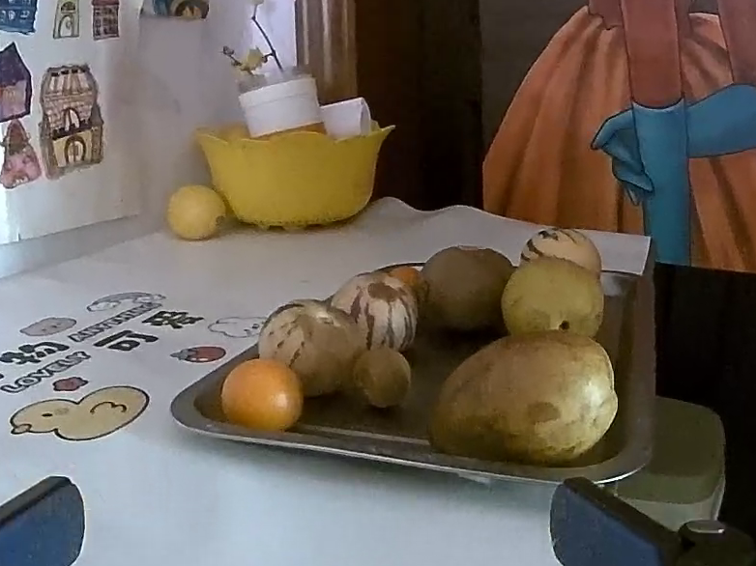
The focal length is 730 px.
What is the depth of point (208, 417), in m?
0.313
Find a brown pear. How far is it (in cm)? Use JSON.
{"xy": [527, 396], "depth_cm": 24.4}
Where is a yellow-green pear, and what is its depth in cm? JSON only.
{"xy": [552, 299], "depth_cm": 35.2}
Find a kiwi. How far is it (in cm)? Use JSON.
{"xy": [464, 287], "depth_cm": 41.2}
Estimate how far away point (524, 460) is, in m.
0.248
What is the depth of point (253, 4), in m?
0.836
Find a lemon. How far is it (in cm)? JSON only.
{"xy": [198, 211], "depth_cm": 70.4}
